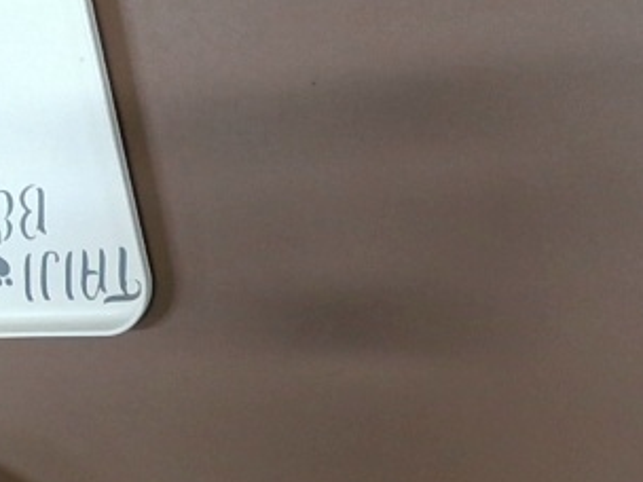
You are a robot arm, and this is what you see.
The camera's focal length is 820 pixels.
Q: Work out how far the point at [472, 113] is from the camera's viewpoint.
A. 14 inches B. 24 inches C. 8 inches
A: A.
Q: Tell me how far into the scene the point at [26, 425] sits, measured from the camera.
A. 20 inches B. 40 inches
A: A.
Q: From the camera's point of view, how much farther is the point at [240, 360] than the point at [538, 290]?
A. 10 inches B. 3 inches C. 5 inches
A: B.
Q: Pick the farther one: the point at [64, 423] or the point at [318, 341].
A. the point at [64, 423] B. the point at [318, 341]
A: A.
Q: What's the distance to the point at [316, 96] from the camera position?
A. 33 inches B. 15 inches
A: B.
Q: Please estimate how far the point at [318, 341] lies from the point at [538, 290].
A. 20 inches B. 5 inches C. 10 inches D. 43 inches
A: B.
